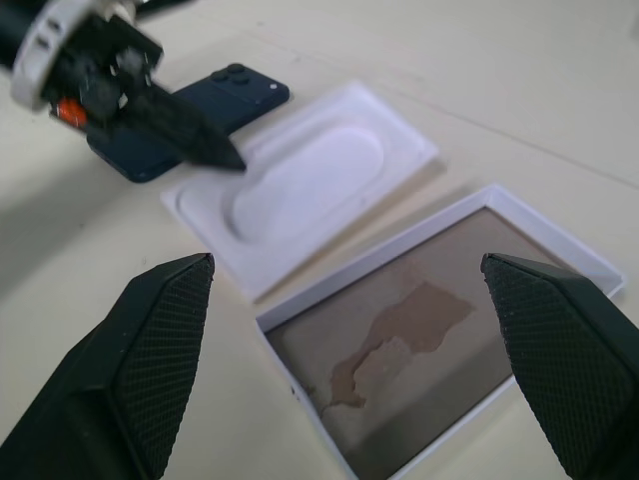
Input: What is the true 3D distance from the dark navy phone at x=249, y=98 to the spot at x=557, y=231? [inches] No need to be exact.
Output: I'd say 10 inches.
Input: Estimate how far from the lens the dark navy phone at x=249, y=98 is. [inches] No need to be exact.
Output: It's 13 inches away.
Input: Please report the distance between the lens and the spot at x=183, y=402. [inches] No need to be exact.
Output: Roughly 3 inches.
